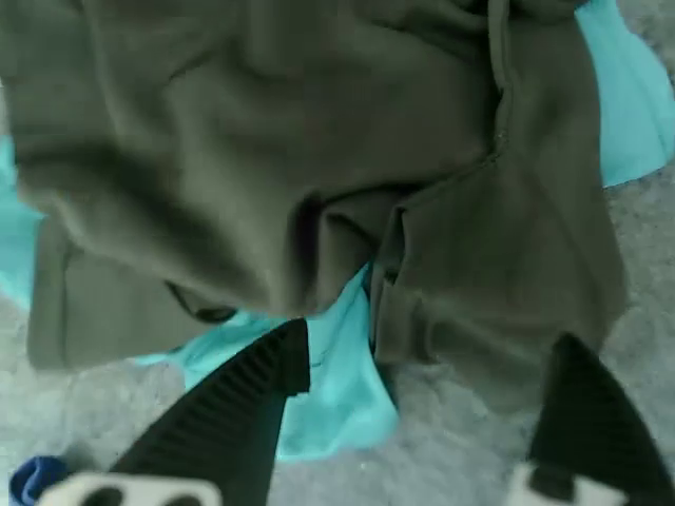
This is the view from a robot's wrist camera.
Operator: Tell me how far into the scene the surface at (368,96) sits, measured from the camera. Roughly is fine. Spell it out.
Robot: eighteen centimetres
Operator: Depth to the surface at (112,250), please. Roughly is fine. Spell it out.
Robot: nineteen centimetres
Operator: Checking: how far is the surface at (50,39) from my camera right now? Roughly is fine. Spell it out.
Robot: twenty centimetres
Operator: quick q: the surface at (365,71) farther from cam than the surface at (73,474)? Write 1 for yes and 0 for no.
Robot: 0
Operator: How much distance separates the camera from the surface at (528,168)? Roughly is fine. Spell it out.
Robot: eighteen centimetres
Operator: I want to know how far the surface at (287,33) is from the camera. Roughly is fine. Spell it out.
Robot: eighteen centimetres
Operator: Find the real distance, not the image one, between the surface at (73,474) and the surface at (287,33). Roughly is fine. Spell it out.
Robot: twenty-five centimetres
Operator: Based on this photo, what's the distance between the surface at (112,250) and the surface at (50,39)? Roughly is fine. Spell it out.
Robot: nine centimetres
